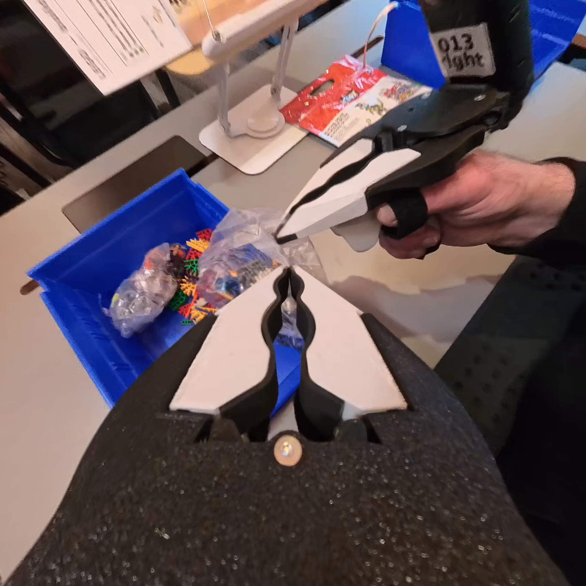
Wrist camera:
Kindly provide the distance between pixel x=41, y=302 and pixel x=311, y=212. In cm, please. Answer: approx 44.6 cm
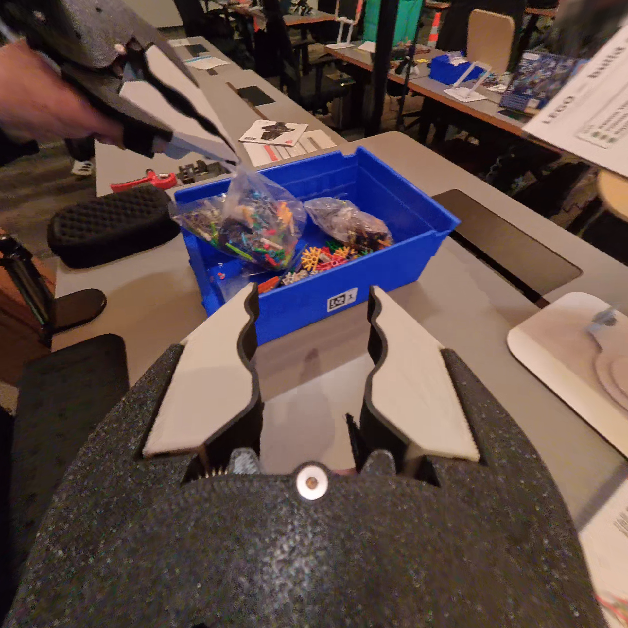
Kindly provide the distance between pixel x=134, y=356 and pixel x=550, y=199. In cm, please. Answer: approx 225.7 cm
